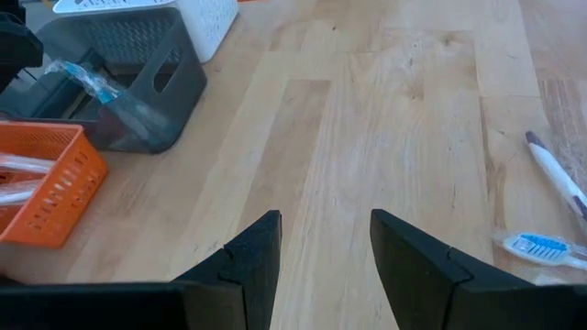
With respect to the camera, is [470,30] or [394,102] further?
[470,30]

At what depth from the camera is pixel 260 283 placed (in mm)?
75

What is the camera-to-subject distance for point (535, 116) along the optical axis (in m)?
0.246

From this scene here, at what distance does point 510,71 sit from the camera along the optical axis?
0.910ft

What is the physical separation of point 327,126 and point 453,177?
4.64 inches

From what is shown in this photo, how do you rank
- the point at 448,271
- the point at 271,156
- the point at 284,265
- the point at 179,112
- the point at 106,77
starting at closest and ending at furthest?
the point at 448,271 → the point at 284,265 → the point at 271,156 → the point at 179,112 → the point at 106,77

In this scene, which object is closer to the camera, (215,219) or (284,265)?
(284,265)

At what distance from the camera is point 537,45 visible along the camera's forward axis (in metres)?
0.287

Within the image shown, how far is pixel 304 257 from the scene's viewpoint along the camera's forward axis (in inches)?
8.78

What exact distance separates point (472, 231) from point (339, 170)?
0.109 metres

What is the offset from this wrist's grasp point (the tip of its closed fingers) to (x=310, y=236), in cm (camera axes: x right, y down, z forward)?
(0.1, 3.4, 12.2)

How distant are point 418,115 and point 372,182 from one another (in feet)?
0.273

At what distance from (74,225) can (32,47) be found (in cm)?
17.8

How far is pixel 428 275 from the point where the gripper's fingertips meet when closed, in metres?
0.047

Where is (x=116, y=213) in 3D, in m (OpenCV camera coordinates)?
(-0.171, 0.043, 0.282)

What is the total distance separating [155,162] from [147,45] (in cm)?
15.8

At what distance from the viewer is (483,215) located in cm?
21.2

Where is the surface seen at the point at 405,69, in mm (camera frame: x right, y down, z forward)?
(114, -103, 306)

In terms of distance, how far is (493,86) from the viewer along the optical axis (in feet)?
0.891

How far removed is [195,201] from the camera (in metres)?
0.270

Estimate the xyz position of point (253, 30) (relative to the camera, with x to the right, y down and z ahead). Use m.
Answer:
(-0.058, -0.187, 0.403)

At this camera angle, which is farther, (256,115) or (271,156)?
(256,115)

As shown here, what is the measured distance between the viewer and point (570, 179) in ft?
0.676

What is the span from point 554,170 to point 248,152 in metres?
0.246

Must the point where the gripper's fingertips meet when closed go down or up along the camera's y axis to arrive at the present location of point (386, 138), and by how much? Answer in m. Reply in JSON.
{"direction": "up", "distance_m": 0.045}

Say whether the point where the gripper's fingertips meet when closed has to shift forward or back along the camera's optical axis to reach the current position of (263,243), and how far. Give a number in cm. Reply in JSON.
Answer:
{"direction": "back", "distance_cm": 3.2}

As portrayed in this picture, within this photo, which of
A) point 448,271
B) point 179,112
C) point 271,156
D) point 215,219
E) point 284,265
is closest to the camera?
point 448,271
